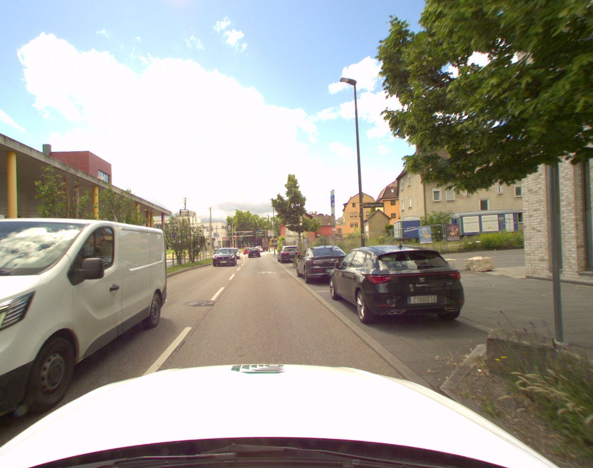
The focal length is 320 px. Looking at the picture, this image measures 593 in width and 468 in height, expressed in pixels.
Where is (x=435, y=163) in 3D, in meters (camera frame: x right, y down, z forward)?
(1.63, -0.83, 4.16)

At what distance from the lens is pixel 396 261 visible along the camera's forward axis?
560 cm

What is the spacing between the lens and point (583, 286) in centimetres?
957

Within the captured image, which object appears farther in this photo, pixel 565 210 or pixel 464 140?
pixel 565 210

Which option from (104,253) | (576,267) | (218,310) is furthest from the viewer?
(576,267)

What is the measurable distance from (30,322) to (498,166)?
15.1 ft

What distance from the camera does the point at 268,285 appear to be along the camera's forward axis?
1236 centimetres

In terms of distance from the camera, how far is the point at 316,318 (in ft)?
22.2

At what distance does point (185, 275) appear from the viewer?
16.2 m

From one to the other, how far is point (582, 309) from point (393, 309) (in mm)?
3940

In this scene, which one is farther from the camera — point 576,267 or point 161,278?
point 576,267

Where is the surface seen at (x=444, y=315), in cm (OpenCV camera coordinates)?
(268, 151, 634)

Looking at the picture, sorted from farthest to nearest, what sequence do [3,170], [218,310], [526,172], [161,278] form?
1. [3,170]
2. [218,310]
3. [161,278]
4. [526,172]

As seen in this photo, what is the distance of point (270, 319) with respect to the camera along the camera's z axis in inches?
261

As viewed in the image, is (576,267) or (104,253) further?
(576,267)

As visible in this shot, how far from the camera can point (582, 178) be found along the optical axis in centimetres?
1019

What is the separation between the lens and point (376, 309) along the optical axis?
5.76 metres

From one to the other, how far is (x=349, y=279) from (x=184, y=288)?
6809 millimetres

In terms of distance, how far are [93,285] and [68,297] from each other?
45 centimetres

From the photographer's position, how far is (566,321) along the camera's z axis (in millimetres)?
6028

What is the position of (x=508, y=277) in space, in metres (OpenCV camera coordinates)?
(7.15, 1.51, 12.16)

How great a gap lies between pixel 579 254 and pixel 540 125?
32.9 feet

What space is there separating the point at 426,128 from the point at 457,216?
126ft
